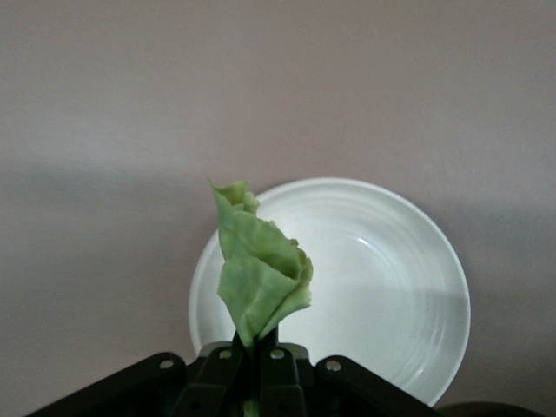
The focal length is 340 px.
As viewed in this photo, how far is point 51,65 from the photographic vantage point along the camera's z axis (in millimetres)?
261

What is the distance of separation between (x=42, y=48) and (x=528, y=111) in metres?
0.371

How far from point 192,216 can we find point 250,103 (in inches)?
3.86

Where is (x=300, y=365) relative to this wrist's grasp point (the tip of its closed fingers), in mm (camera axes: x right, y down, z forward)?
(17, -7, -43)

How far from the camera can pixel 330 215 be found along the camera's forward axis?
0.251 m

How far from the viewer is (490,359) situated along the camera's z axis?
10.28 inches

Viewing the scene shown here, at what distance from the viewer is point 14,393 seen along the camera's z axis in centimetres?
28.5

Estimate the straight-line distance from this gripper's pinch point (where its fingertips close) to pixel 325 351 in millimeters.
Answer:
114

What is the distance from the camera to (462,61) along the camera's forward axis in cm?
24.4

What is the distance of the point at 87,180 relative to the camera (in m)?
0.267

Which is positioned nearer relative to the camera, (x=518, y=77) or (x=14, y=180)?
(x=518, y=77)

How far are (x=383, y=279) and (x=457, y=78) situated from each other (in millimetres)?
158

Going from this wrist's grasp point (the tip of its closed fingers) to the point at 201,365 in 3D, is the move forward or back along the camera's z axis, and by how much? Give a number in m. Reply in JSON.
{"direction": "back", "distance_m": 0.044}

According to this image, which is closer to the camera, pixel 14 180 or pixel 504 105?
pixel 504 105

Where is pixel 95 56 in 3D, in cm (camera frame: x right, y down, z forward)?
(-14.3, -12.0, 25.8)

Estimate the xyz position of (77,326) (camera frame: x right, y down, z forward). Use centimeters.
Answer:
(-16.9, 9.5, 27.7)

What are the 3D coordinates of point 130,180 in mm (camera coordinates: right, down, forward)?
(-118, -25, 265)

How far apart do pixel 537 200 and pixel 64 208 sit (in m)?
0.367

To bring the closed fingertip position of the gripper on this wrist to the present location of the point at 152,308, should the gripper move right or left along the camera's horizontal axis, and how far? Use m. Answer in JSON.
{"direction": "left", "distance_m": 0.094}

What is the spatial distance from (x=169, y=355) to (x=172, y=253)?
0.158 metres

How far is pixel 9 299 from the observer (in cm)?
27.8

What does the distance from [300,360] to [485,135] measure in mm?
220

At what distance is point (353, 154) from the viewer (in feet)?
0.833

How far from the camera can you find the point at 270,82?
0.253m
